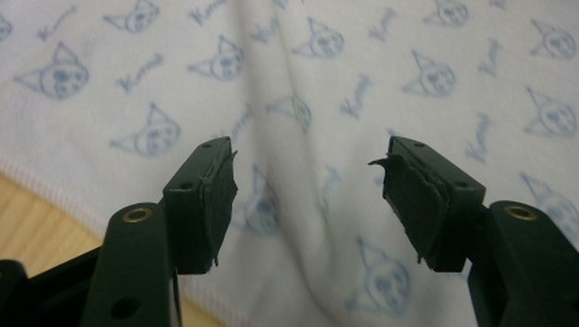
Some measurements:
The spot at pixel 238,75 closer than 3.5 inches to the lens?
No
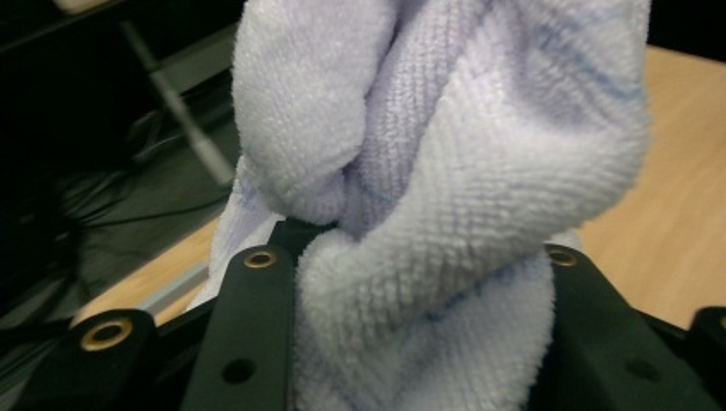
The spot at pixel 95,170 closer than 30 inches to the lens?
No
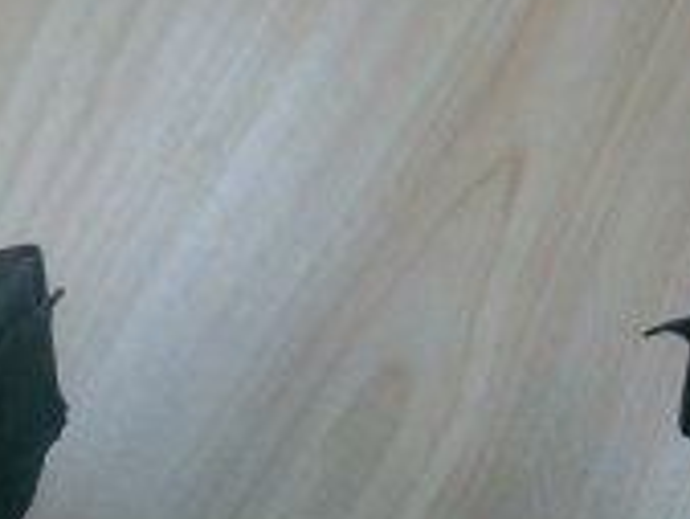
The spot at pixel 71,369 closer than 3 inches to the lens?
No
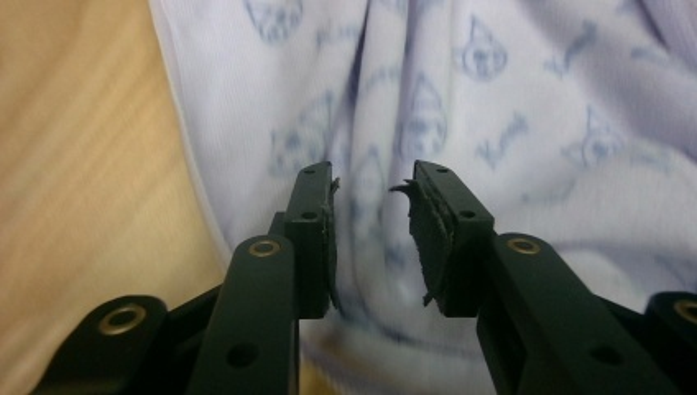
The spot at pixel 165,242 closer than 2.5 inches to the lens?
No
